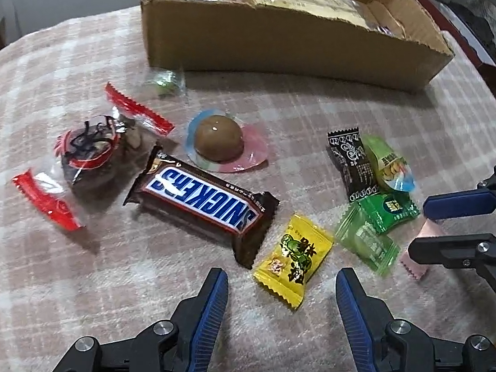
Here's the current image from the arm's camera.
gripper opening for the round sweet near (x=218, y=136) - 28 mm
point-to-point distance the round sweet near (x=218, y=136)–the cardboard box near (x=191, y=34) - 69 mm
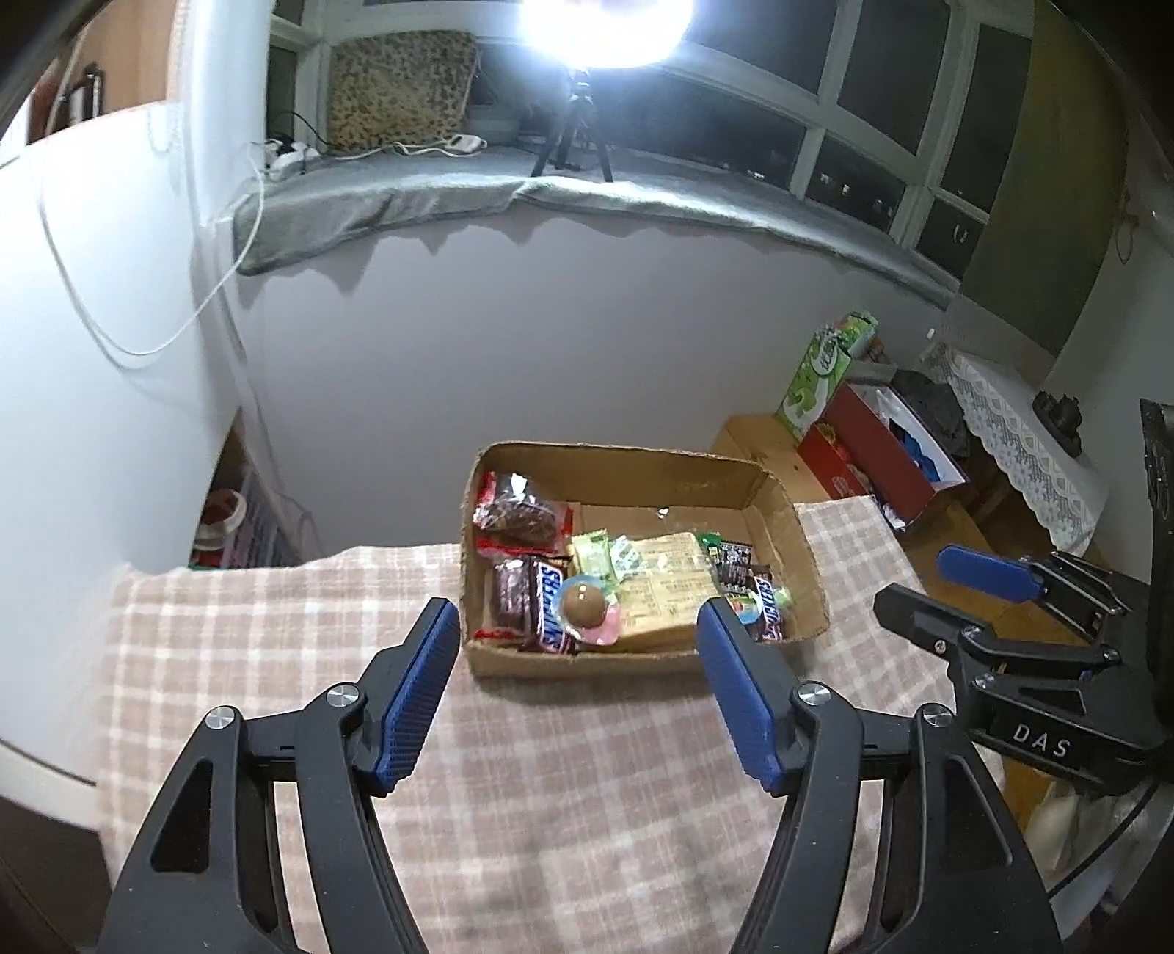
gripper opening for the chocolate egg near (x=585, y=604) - 28 mm
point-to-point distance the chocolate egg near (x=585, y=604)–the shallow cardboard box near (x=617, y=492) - 144 mm
